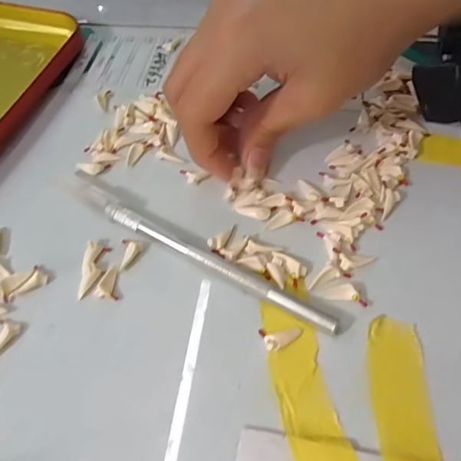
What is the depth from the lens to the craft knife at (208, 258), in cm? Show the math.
Edge pixels: (63, 179), (337, 333)
Physical span parallel to the image plane ~ 14.0 cm
Span in pixels = sqrt((337 - 63)**2 + (333 - 179)**2) = 314 px
Focal length ~ 470 px
Depth = focal length * physical span / span in pixels = 470 * 14.0 / 314 = 21.0 cm
